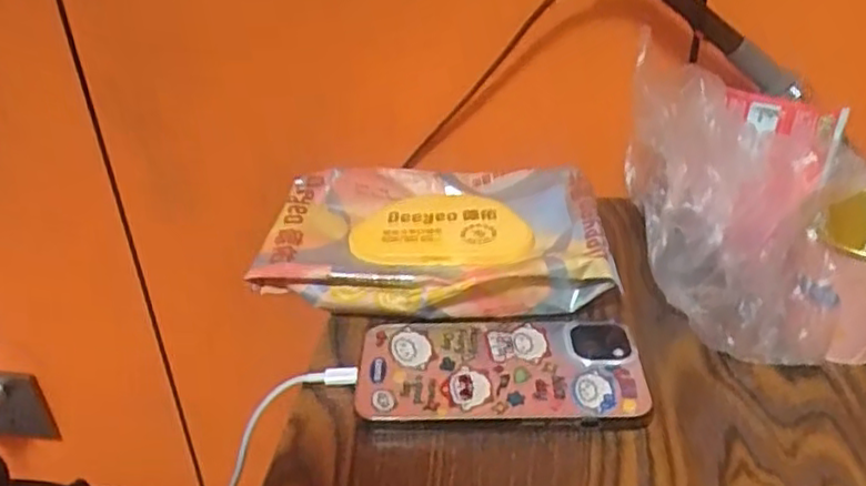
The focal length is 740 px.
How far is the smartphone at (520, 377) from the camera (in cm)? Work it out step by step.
Opposite edges: (357, 374), (644, 370)
Actual span across the line of sight: about 15.4 cm
Apparent span = sqrt((644 - 357)^2 + (374 - 370)^2) = 287 px
Distance = focal length * actual span / apparent span = 740 * 15.4 / 287 = 39.7 cm
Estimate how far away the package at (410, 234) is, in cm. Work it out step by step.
Opposite edges: (244, 275), (616, 271)
Actual span across the line of sight: about 23.9 cm
Apparent span = sqrt((616 - 244)^2 + (275 - 271)^2) = 372 px
Distance = focal length * actual span / apparent span = 740 * 23.9 / 372 = 47.5 cm
